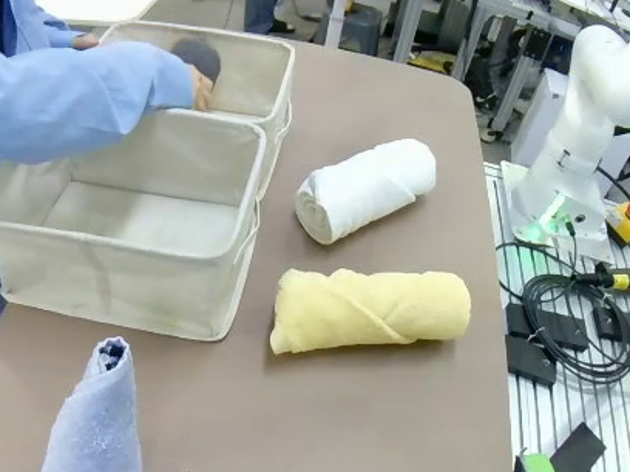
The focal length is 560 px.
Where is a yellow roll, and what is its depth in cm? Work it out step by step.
Position in the image: (345, 309)
Opposite edges: (275, 312), (470, 312)
Apparent span = 470 − 275 = 195 px
True span ≈ 21.6 cm
Distance from the camera = focal length × true span ÷ apparent span = 560 × 21.6 ÷ 195 = 62.0 cm
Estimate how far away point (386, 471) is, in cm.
55.1
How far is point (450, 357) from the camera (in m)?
0.647
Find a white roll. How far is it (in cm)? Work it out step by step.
Position in the image: (352, 193)
Opposite edges: (351, 158), (380, 216)
Apparent span = √((380 − 351)² + (216 − 158)²) = 65 px
True span ≈ 8.5 cm
Distance from the camera = focal length × true span ÷ apparent span = 560 × 8.5 ÷ 65 = 73.2 cm
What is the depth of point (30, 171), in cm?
60.7
